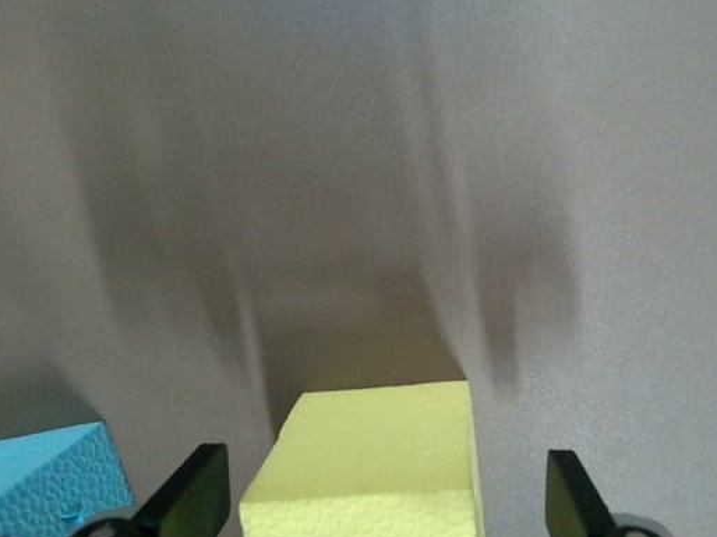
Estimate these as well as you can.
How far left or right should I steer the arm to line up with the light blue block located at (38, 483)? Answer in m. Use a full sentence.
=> The TCP must translate sideways to align with the light blue block located at (38, 483), by 0.110m left.
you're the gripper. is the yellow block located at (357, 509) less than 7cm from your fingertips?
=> yes
